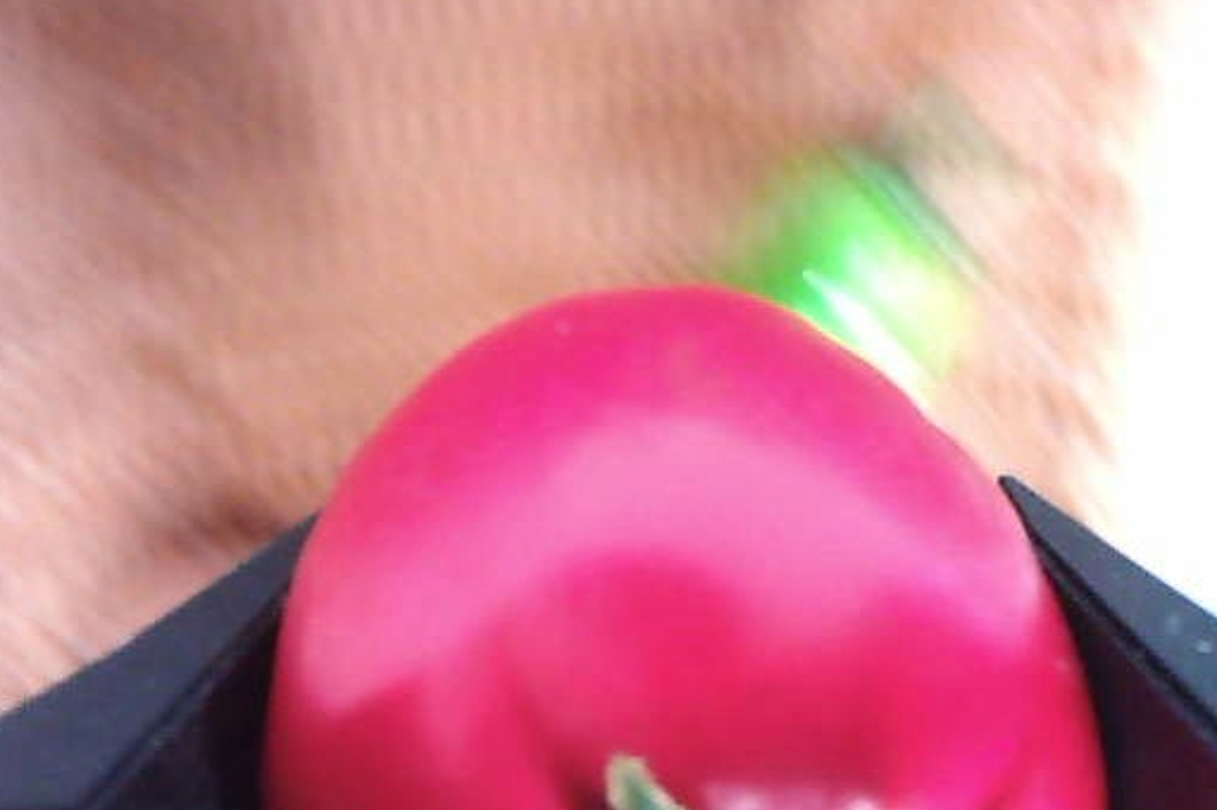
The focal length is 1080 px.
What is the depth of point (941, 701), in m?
0.08
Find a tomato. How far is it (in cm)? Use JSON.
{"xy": [656, 530], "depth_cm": 7.9}
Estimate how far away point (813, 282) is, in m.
0.18
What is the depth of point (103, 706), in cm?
7.9
